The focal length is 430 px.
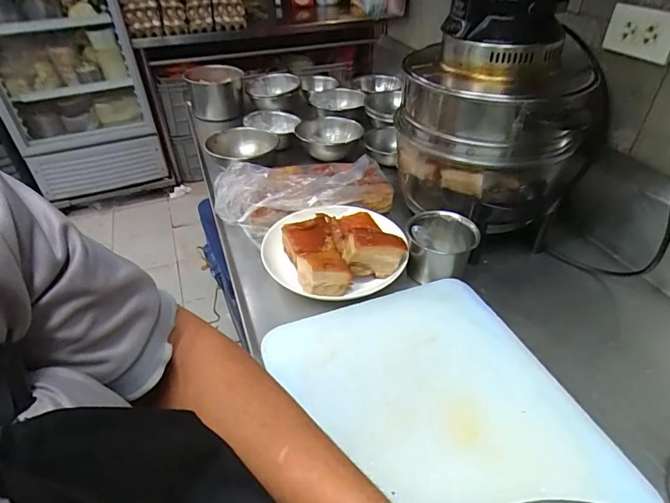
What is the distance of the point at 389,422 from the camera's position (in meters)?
0.509

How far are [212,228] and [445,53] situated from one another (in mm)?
860

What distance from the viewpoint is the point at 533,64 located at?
2.096 ft

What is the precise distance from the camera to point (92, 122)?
1.903m

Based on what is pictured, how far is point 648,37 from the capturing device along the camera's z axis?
0.653 m

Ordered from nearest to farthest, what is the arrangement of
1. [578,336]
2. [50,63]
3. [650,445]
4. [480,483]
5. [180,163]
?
1. [480,483]
2. [650,445]
3. [578,336]
4. [50,63]
5. [180,163]

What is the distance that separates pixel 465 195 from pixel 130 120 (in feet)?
5.757

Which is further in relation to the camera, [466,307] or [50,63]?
[50,63]

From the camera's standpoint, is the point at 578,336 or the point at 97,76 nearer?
the point at 578,336

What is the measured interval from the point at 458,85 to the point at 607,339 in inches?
17.71

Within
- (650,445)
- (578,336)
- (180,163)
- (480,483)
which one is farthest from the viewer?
(180,163)

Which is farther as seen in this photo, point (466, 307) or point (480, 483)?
point (466, 307)

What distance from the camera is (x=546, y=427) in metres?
0.506

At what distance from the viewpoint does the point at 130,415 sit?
0.755ft

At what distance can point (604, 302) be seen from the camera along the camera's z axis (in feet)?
2.289

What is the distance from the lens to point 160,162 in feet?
6.855

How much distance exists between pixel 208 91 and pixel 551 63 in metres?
0.896

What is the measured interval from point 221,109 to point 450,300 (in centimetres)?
90.7

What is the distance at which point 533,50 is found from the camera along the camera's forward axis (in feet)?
2.048

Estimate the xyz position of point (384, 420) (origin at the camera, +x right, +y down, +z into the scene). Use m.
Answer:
(0.059, 0.202, 0.512)

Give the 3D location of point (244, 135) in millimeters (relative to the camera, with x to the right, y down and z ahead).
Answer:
(-214, -273, 1008)

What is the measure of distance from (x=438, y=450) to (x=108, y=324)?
15.10 inches

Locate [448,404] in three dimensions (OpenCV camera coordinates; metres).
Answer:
(0.140, 0.189, 0.528)
